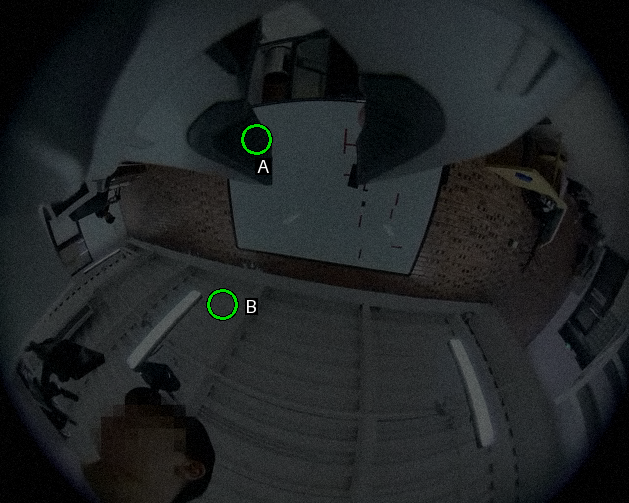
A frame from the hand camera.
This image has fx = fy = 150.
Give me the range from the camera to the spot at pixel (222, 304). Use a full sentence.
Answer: Relative to the camera, the spot at pixel (222, 304) sits at a depth of 6.6 ft.
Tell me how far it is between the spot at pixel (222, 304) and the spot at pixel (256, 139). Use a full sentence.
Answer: The distance separating the spot at pixel (222, 304) and the spot at pixel (256, 139) is roughly 8.3 ft.
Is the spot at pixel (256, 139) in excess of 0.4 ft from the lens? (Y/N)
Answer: N.
